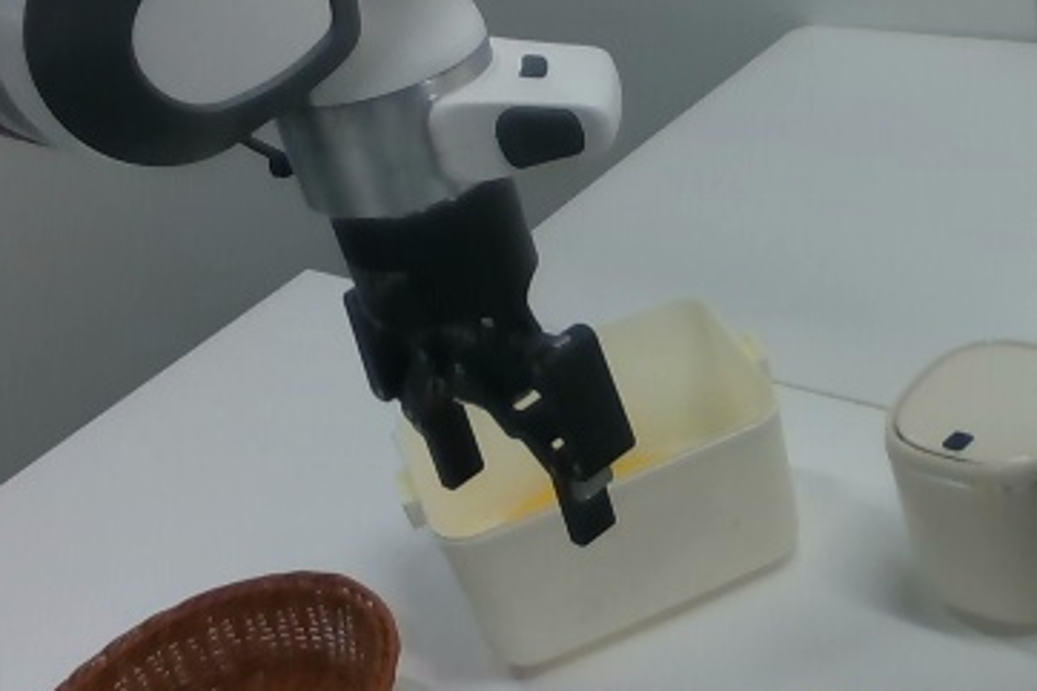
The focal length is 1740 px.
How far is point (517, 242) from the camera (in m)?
0.699
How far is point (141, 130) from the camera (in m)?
0.563
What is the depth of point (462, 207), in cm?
67.9
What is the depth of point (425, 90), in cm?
63.9
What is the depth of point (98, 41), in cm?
54.4
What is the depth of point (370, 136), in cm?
64.0
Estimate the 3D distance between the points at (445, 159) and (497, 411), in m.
0.117
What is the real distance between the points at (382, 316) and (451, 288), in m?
0.035
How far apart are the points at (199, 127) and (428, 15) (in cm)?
10.3
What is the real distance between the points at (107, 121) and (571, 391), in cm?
20.8
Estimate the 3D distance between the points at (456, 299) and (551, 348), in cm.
4.2
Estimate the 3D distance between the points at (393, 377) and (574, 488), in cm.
11.6
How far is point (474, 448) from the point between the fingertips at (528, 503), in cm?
4.6
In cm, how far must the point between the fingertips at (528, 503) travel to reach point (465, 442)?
4.7
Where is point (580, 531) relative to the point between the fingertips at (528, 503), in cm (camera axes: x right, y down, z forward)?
2.7, 0.9, -4.2
